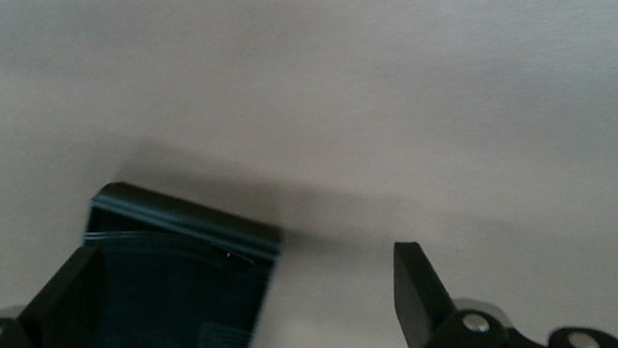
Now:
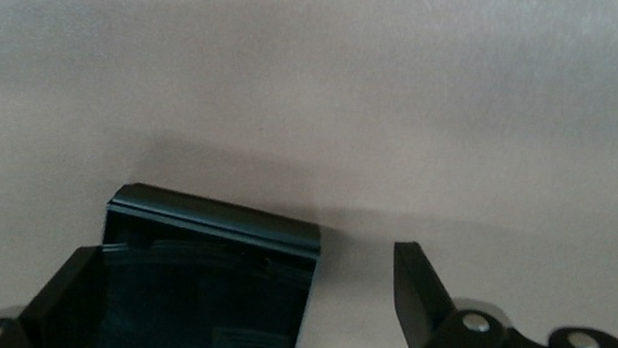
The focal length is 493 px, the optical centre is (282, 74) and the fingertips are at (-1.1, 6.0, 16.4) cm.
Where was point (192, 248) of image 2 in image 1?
[165, 239]
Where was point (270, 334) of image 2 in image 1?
[231, 328]
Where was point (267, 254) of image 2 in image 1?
[232, 252]
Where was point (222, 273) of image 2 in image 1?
[190, 267]
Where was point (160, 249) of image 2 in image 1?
[135, 239]
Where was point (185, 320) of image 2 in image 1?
[155, 308]
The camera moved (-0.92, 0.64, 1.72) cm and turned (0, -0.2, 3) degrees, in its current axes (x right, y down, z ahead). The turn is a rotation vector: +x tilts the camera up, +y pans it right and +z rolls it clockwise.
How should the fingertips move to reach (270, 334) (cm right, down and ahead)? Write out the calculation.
Same point in image 1: (231, 328)
Lens distortion: small
Without the rotation = (231, 328) rotated by (0, 0.2, -3) degrees = (246, 330)
Disparity in x = 246 − 270 = -24 px
Pixels from centre = 246 − 282 = -36 px
Depth = (focal length × move right − pixels from centre × move ahead) ÷ disparity = (493 × (-0.92) − (-36) × 1.72) ÷ (-24) = (-453.56 − (-61.92)) ÷ (-24) = -391.64 ÷ (-24) = 16.3 cm
Right of the camera = (x − centre x) × depth ÷ focal length = (270 − 282) × 16.3 ÷ 493 = -0.4 cm
Down from the camera = (y − centre y) × depth ÷ focal length = (334 − 74) × 16.3 ÷ 493 = 8.6 cm
Offset = (right, down, depth) − fingertips = (-0.4, 8.6, 16.3) − (-1.1, 6.0, 16.4) = (0.7, 2.6, -0.1) cm
Between the fingers? no
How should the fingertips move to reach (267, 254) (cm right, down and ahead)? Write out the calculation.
Same point in image 1: (232, 252)
Lens distortion: small
Without the rotation = (232, 252) rotated by (0, 0.2, -3) degrees = (243, 254)
Disparity in x = 243 − 267 = -24 px
Pixels from centre = 243 − 282 = -39 px
Depth = (focal length × move right − pixels from centre × move ahead) ÷ disparity = (493 × (-0.92) − (-39) × 1.72) ÷ (-24) = (-453.56 − (-67.08)) ÷ (-24) = -386.48 ÷ (-24) = 16.1 cm
Right of the camera = (x − centre x) × depth ÷ focal length = (267 − 282) × 16.1 ÷ 493 = -0.5 cm
Down from the camera = (y − centre y) × depth ÷ focal length = (254 − 74) × 16.1 ÷ 493 = 5.9 cm
Offset = (right, down, depth) − fingertips = (-0.5, 5.9, 16.1) − (-1.1, 6.0, 16.4) = (0.6, -0.1, -0.3) cm
Between the fingers? yes
